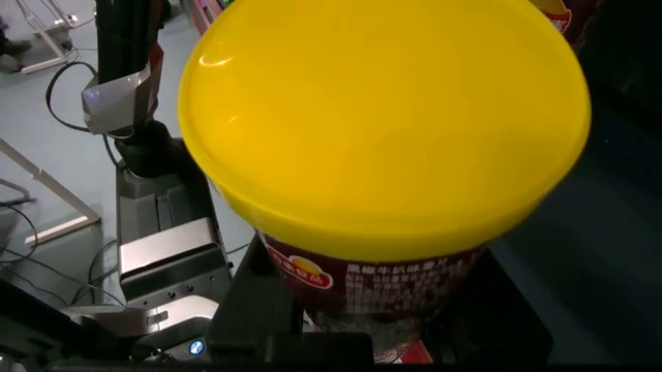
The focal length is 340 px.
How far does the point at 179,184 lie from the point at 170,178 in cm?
2.5

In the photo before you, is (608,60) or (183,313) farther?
(183,313)

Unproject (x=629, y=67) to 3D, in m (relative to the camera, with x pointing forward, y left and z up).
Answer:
(0.339, -0.300, 0.121)

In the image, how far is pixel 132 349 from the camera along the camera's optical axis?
437 millimetres

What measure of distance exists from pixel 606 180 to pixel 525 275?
16.1cm

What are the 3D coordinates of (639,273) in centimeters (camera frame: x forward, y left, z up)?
(30.3, -27.6, -7.6)

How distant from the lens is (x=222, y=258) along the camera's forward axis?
0.549 metres

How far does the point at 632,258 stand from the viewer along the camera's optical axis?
0.311 meters

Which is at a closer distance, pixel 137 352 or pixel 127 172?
pixel 137 352

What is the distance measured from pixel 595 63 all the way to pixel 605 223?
175 mm

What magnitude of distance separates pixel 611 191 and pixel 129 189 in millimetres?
716

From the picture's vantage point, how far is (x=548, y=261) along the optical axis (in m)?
0.315

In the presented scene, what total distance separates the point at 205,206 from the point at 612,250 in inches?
22.02

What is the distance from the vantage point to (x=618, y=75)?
35.1cm

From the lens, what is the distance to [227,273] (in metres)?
0.547

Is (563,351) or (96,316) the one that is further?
(96,316)

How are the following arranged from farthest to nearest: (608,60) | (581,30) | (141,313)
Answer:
(141,313), (608,60), (581,30)

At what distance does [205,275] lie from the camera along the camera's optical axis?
0.549 meters

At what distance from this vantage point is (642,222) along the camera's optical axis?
332 millimetres

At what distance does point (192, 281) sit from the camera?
1.782 feet

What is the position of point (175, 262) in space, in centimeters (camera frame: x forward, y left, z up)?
(53.2, 24.4, -11.9)

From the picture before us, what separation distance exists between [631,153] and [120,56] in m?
0.591

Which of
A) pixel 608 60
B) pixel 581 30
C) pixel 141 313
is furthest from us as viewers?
pixel 141 313
